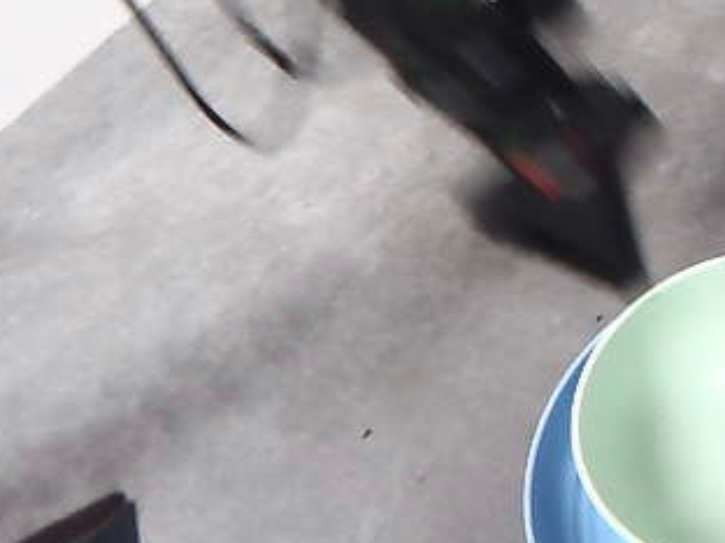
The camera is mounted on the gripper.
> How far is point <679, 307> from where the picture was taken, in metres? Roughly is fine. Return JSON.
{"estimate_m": 0.40}
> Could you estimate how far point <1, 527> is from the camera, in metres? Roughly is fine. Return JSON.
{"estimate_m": 0.57}
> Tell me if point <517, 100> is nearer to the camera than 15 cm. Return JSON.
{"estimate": false}
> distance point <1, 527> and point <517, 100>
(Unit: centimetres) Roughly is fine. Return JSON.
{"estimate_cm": 38}
